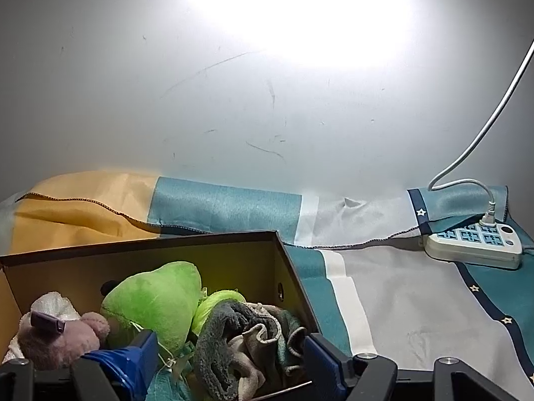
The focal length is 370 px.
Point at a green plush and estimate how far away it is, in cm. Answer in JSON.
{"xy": [160, 301], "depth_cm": 30.4}
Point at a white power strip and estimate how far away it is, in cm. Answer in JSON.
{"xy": [480, 244], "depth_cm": 48.4}
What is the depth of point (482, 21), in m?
0.443
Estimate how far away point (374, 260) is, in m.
0.512
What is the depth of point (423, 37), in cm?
47.5
